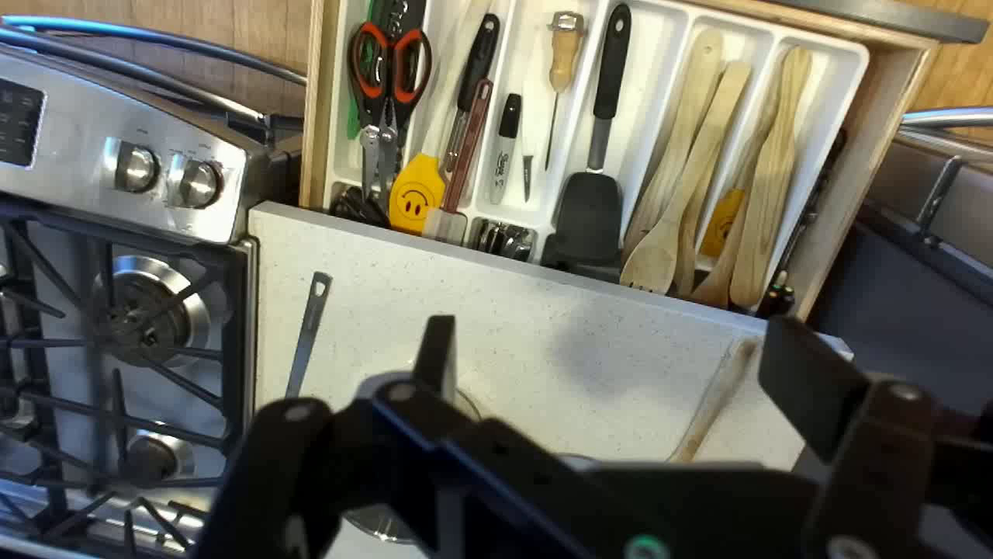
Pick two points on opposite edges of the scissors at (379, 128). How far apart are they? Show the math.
Physical size ~ 18.2 cm
Edge pixels: (370, 197), (392, 42)
Size in pixels = sqrt((392 - 370)**2 + (197 - 42)**2) = 157 px
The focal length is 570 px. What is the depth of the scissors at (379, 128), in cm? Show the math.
Distance from the camera = focal length * physical size / size in pixels = 570 * 18.2 / 157 = 66.1 cm
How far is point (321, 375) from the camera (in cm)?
69.4
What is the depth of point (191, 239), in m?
0.613
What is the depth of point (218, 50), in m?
0.932
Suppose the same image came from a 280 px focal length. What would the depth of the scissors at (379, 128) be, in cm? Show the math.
Distance from the camera = focal length * physical size / size in pixels = 280 * 18.2 / 157 = 32.5 cm
